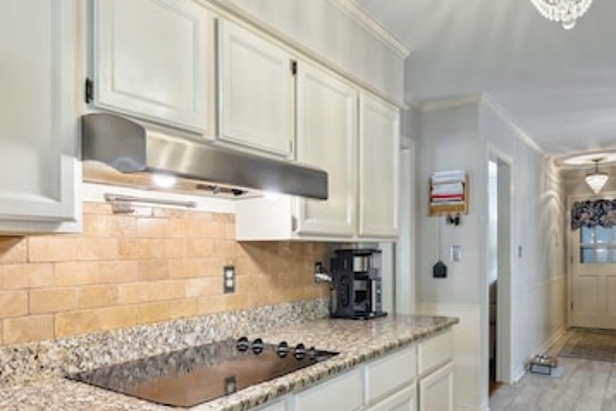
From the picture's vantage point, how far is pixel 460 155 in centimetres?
455

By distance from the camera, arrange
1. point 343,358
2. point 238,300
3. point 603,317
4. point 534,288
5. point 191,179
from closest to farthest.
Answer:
point 191,179 < point 343,358 < point 238,300 < point 534,288 < point 603,317

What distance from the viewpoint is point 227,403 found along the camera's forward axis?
4.83 feet

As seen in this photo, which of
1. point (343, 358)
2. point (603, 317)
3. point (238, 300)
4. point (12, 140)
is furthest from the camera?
point (603, 317)

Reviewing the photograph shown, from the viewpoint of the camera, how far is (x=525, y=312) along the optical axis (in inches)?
233

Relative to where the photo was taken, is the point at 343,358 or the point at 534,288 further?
the point at 534,288

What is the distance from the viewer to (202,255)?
2.33 m

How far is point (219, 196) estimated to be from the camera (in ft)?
7.62

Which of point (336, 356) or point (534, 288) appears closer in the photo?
point (336, 356)

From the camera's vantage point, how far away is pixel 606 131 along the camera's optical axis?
5.84 meters

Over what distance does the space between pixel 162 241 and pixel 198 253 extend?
217 mm

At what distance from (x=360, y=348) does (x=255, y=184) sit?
2.76 feet

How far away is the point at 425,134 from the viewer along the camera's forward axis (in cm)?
474

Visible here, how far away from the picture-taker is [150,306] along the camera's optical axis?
2.06m

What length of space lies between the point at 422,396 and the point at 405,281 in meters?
1.84

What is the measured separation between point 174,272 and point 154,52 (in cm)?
89

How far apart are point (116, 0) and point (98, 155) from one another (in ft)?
1.54

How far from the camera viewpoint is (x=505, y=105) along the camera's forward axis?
486cm

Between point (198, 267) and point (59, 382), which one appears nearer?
point (59, 382)

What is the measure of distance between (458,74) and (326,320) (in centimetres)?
202

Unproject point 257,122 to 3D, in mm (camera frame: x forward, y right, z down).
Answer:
(2126, -196, -314)

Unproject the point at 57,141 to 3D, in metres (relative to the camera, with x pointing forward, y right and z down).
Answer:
(1.37, -0.63, -0.16)

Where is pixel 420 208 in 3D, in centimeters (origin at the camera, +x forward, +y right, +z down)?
(471, 92, 3)
